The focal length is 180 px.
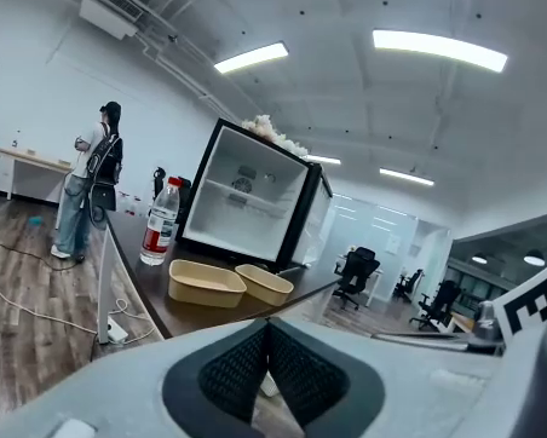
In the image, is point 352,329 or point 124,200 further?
point 124,200

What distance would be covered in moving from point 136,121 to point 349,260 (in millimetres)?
4334

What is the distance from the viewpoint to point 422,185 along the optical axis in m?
4.194

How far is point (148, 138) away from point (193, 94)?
1.289 m

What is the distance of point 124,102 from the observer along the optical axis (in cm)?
224.9

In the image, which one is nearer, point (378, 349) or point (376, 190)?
point (378, 349)

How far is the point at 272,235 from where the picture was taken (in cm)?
84.0

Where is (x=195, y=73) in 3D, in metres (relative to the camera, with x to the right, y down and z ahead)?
(-1.444, -2.770, 2.793)

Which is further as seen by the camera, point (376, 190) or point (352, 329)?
point (376, 190)

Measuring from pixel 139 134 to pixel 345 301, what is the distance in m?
4.754

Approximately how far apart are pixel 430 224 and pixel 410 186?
1.222 m

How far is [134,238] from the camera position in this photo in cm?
51.8

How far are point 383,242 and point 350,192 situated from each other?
1.655 meters

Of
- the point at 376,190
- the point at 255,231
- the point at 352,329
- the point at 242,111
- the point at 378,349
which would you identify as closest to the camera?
the point at 378,349

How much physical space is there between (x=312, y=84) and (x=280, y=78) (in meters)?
0.697

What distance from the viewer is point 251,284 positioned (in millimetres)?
471

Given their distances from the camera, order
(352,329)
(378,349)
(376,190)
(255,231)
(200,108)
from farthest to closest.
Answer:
1. (376,190)
2. (200,108)
3. (352,329)
4. (255,231)
5. (378,349)

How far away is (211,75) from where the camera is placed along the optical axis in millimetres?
3039

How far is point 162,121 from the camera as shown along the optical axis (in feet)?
9.564

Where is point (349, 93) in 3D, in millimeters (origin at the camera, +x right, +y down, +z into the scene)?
(1506, -2512, 3139)

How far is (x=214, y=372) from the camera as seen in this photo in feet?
0.192

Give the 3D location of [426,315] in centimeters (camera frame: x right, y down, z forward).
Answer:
(326.0, 199.4, 292.9)

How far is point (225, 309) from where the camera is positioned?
1.157 feet
